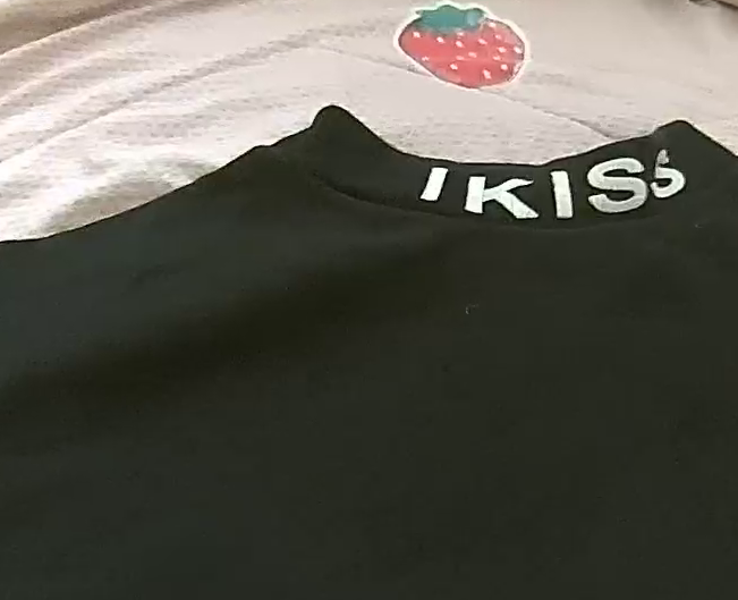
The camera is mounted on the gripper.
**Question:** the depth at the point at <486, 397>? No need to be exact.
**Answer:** About 174 mm.

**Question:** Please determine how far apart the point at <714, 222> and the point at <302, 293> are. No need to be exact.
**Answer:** 137 mm or so.

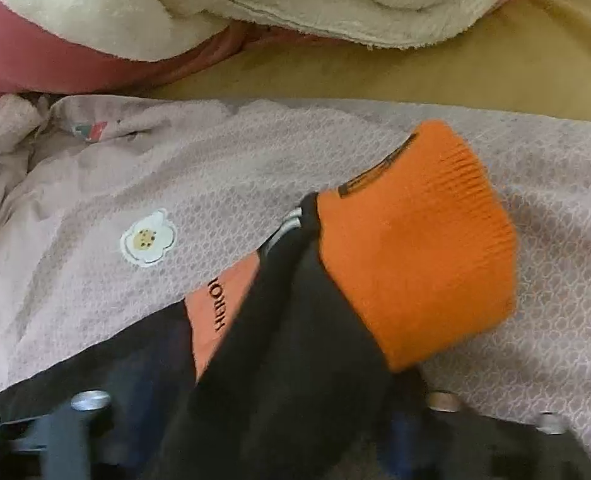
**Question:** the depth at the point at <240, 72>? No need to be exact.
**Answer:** About 297 mm.

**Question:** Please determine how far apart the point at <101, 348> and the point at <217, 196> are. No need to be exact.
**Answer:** 93 mm or so.

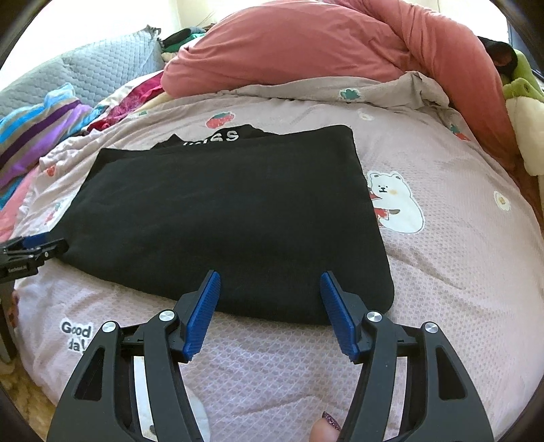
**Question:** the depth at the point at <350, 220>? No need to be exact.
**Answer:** About 149 mm.

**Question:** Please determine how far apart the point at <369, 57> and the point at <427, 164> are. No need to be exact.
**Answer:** 304 mm or so.

